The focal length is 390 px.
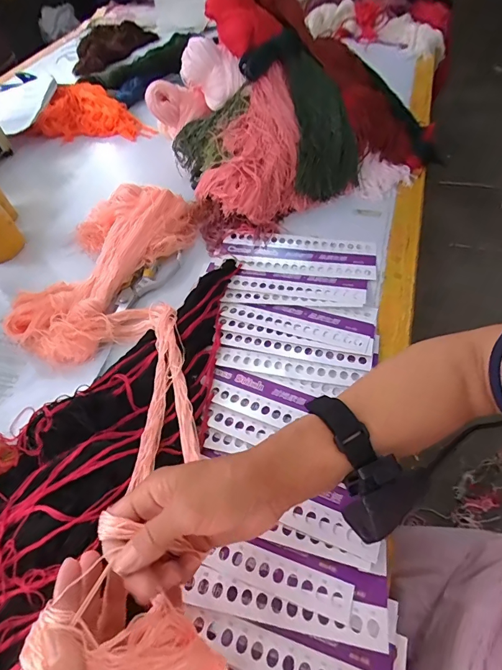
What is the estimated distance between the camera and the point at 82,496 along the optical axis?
0.37 meters

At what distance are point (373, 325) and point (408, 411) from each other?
0.20m

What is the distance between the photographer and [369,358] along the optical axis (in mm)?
478

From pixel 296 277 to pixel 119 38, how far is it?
123.8cm

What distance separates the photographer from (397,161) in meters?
0.75

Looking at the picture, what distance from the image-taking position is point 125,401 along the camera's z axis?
17.69 inches

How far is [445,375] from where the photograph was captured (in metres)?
0.33

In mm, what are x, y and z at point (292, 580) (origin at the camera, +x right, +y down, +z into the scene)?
(38, 222, 349)

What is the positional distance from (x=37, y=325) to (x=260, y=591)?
0.43 m

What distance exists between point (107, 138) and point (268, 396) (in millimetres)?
803

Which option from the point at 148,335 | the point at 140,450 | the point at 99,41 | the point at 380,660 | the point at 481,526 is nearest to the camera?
the point at 380,660

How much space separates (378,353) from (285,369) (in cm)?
12.0

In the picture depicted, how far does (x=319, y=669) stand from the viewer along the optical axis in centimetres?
31.2

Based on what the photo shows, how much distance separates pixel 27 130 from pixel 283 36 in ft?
2.08

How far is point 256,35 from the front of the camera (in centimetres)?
60.3

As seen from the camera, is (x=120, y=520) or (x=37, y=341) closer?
(x=120, y=520)

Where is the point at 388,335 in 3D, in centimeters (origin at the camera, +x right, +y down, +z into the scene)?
(18.0, 0.0, 50.6)

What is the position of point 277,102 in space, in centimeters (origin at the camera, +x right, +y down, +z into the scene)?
(4.3, -37.5, 62.1)

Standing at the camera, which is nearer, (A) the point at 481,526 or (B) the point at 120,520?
(B) the point at 120,520

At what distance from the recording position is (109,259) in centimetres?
58.8

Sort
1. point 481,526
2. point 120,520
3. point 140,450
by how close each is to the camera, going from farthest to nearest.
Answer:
1. point 481,526
2. point 140,450
3. point 120,520

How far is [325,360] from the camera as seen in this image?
0.49m

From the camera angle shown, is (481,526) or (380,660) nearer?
(380,660)
